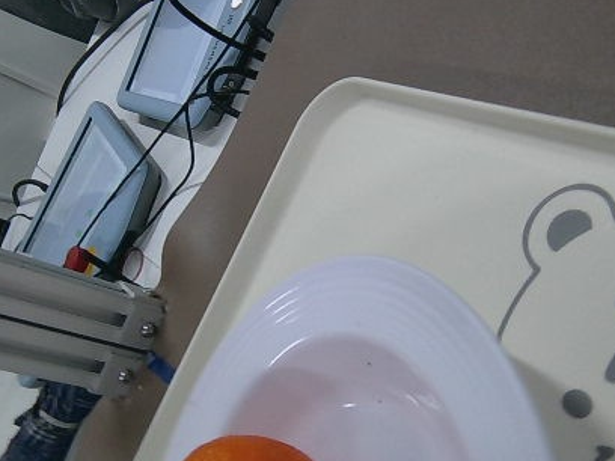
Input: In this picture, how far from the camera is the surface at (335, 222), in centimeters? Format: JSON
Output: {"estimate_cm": 34.9}
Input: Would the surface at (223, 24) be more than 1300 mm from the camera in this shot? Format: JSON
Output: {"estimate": false}
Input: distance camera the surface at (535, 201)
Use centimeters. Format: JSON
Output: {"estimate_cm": 26.7}
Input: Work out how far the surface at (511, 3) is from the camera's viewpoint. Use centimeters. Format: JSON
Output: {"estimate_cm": 31.1}
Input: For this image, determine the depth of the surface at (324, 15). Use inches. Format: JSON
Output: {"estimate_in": 16.6}
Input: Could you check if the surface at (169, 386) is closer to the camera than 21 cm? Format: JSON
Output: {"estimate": false}
